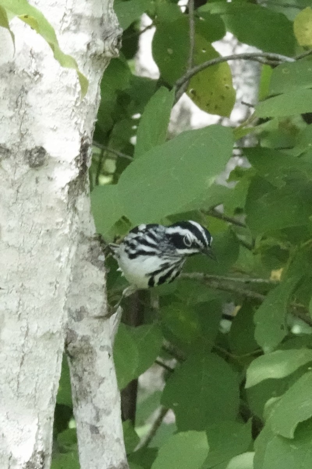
What width must the gripper clear to close on the bird? Tell me briefly. -> About 4.5 cm, judging by the image.
Please tell me whether the thin branch at pixel column 233, row 56 or the bird is farther from the camera. Tell me briefly. -> Farther: the bird
Could you estimate how far the yellowing leaf at pixel column 211, row 82 is from the camera? Tell me briefly. -> Looks like 60.4 cm.
